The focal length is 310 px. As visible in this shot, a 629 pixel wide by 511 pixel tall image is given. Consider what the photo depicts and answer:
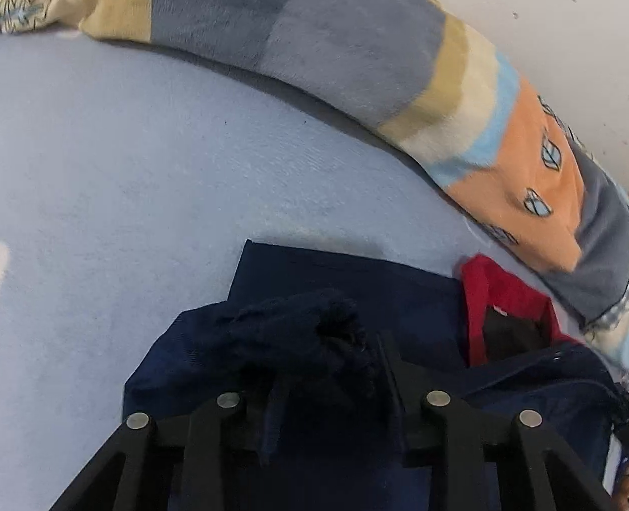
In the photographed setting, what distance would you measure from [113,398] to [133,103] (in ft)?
0.668

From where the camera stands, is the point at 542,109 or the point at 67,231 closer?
the point at 67,231

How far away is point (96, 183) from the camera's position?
0.521ft

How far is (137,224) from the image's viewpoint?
6.41 inches

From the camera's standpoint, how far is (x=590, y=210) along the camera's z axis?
27.1 cm

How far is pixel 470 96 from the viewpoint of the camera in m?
0.208

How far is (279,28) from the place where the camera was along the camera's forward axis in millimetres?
189

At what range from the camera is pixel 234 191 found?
0.198 m

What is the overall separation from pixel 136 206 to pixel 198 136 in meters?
0.072

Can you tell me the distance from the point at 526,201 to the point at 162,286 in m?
0.316

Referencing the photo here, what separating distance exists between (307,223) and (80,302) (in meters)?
0.154

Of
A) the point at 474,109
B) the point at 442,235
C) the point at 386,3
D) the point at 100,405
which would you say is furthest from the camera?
the point at 442,235

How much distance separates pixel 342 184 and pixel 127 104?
0.185 meters

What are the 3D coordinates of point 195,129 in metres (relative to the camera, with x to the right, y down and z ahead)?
(-0.089, -0.092, 0.204)

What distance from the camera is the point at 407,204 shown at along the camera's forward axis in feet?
0.867

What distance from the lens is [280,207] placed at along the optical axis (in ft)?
0.683

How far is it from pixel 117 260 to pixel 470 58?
30.5cm

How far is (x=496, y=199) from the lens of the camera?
0.872ft

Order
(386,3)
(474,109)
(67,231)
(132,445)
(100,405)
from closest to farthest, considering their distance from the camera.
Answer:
(132,445), (100,405), (67,231), (386,3), (474,109)

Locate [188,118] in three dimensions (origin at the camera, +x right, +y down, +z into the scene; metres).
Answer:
(-0.097, -0.103, 0.205)

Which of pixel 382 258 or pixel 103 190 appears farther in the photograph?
pixel 382 258

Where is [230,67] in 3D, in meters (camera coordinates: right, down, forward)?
(-0.081, -0.175, 0.243)
